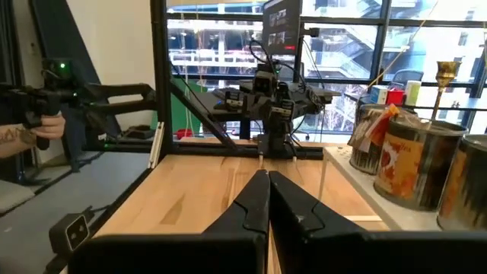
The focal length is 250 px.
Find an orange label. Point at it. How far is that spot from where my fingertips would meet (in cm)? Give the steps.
Where the fingertips would meet: pixel (272, 178), depth ~ 10.9 cm
Orange label: pixel (401, 149), depth ~ 27.3 cm
Forward = object depth - fingertip depth = 27.3 - 10.9 = 16.4 cm
Right of the fingertips ~ 16.0 cm
Down from the fingertips ~ -0.4 cm
Straight-line distance = sqrt(forward**2 + right**2 + down**2) = sqrt(16.4**2 + 16.0**2 + (-0.4)**2) = 22.9 cm
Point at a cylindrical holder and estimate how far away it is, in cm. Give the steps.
Location: (418, 148)
Edges: (403, 205), (427, 128)
Span in the image = sqrt((427 - 403)**2 + (205 - 128)**2) = 81 px
Real span ~ 9.0 cm
Distance from the camera = focal length * real span / span in the image = 250 * 9.0 / 81 = 27.8 cm
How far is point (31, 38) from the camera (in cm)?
229.9
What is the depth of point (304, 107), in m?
0.90
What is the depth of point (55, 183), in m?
2.22
